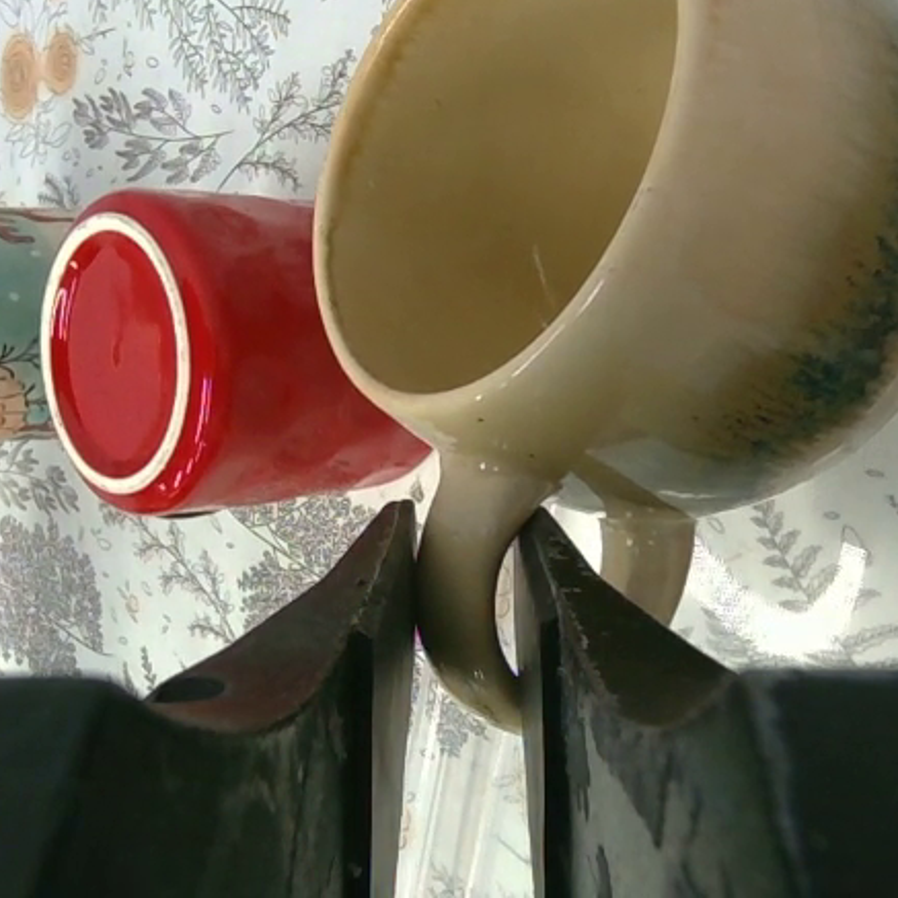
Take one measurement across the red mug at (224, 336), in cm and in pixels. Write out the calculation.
Actual size ≈ 7.7 cm
Opposite edges: (202, 193), (250, 504)
Size in the image = √((250 - 202)² + (504 - 193)²) = 315 px
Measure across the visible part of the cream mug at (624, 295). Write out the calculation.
Actual size ≈ 10.1 cm
Opposite edges: (380, 32), (796, 481)
Size in the image = √((796 - 380)² + (481 - 32)²) = 612 px
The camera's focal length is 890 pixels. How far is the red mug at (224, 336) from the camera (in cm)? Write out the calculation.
Distance from the camera = focal length · actual size / size in the image = 890 · 7.7 / 315 = 21.8 cm
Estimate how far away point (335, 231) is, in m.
0.15
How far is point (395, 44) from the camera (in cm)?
15.3
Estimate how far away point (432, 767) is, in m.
0.28
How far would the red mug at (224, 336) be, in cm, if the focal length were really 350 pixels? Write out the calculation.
Distance from the camera = focal length · actual size / size in the image = 350 · 7.7 / 315 = 8.6 cm
